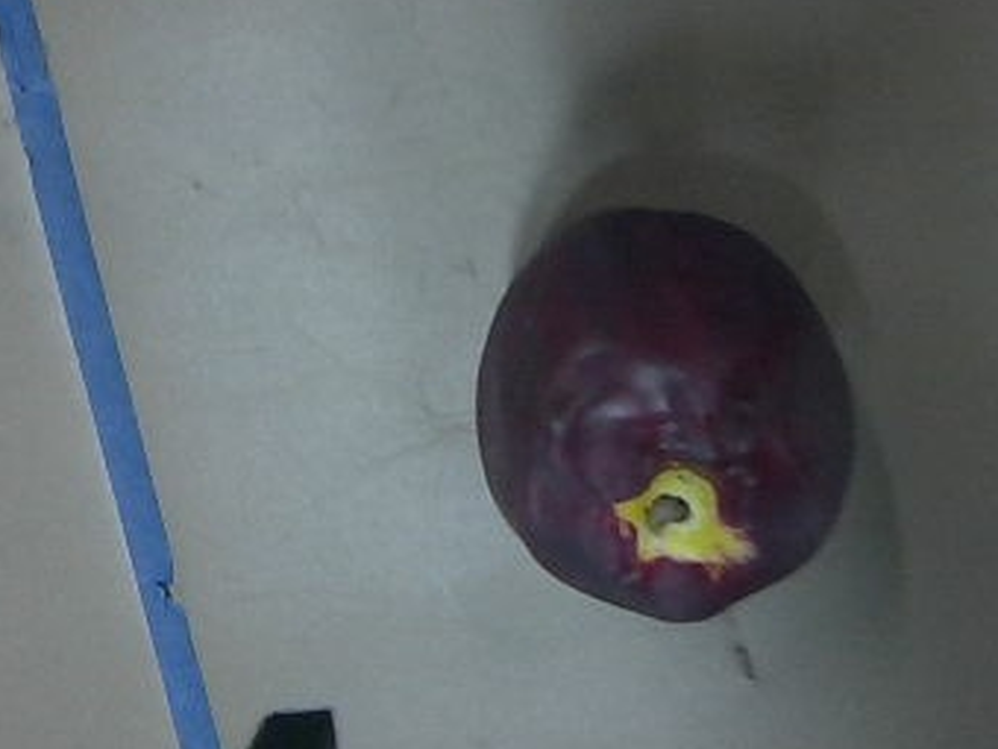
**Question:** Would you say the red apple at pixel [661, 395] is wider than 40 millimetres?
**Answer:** Yes

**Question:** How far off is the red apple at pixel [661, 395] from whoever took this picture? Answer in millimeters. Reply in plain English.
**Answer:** It's about 239 millimetres away.

